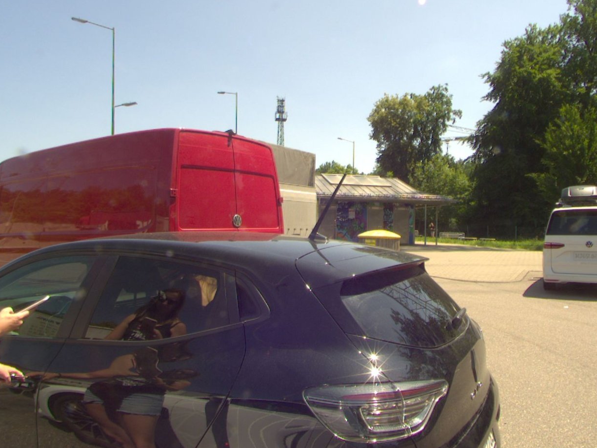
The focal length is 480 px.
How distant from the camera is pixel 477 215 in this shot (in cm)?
5628

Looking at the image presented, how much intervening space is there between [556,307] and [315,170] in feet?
16.9

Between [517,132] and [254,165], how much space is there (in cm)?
4875

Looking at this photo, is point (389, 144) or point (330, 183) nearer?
point (330, 183)

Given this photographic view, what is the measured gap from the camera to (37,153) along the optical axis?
690 cm

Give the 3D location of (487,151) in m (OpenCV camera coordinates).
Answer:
(21.18, -7.84, 52.79)

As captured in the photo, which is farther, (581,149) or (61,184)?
(581,149)

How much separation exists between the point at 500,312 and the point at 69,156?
7.21 meters

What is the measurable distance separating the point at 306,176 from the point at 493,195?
45748mm

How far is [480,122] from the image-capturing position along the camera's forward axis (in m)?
55.7

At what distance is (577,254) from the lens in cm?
986

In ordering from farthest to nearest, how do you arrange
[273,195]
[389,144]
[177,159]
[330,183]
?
[389,144]
[330,183]
[273,195]
[177,159]

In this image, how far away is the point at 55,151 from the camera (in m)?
6.55

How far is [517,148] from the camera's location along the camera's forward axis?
4997 centimetres

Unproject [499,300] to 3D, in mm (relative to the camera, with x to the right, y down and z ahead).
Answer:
(4050, 1481, 9474)

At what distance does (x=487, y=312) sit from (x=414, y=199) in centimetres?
2060

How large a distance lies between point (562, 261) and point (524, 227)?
43449 millimetres

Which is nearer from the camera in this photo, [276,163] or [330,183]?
[276,163]

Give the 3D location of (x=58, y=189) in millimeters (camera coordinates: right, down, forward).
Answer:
(-3110, -431, 6339)

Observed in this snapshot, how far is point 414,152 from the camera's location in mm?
62845

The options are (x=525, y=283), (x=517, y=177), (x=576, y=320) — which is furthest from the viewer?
(x=517, y=177)

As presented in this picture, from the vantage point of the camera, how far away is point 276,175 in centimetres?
625

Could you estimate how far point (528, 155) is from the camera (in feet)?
162
